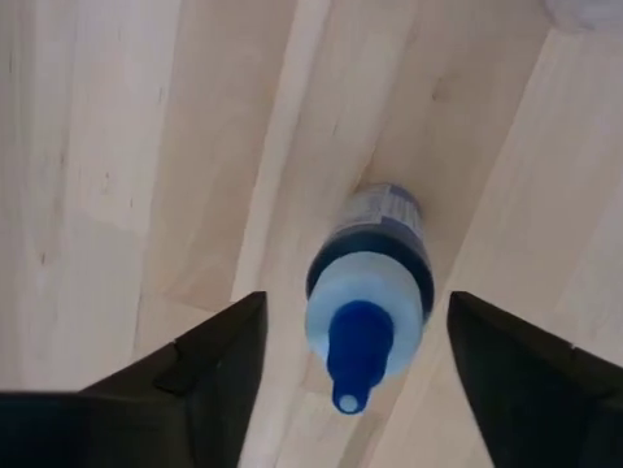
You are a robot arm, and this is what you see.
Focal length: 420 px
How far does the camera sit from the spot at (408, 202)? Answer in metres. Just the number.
0.165

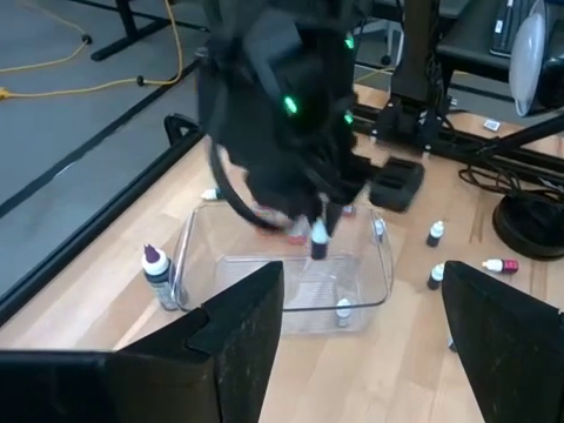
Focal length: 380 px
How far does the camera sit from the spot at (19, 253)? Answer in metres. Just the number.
1.709

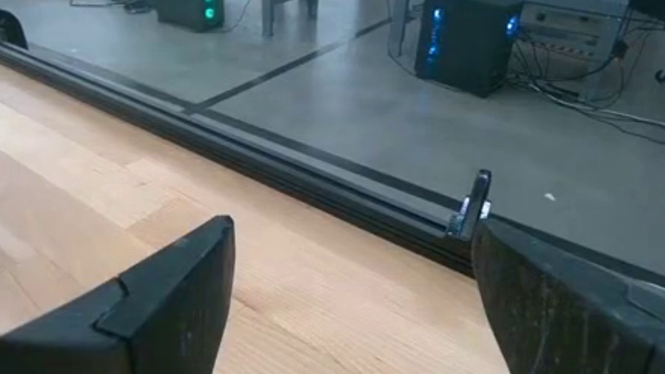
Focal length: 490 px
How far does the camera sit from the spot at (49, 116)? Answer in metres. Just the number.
0.442

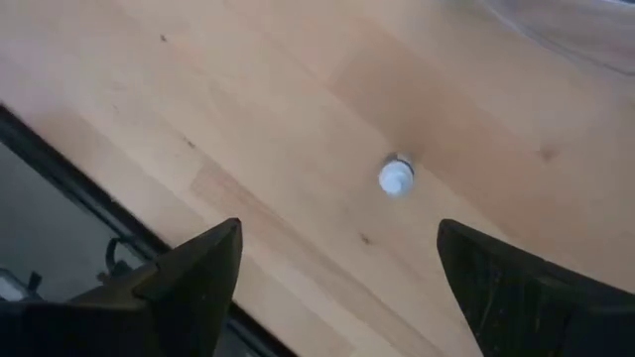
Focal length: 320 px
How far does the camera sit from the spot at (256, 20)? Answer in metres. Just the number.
0.201

